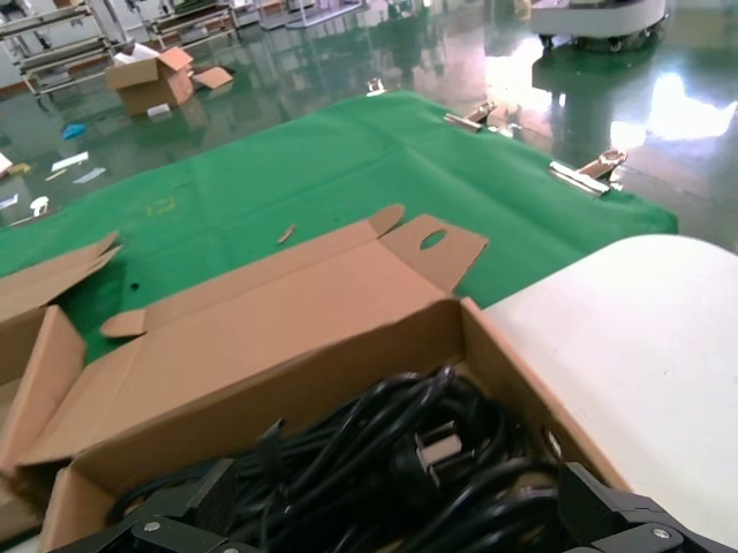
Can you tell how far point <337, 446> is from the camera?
221 mm
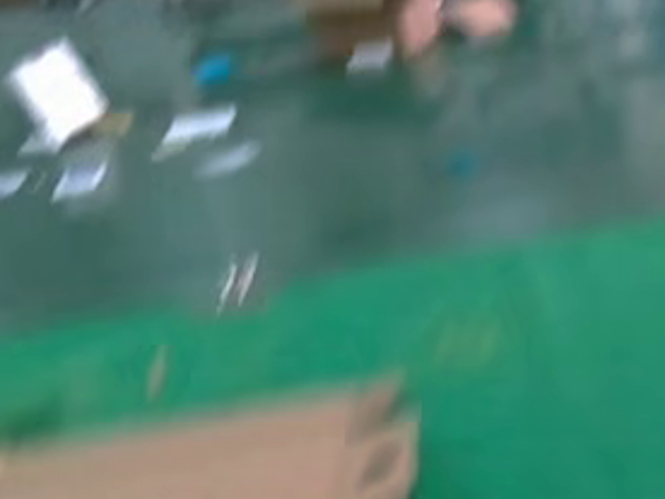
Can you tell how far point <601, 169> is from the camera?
3047 mm
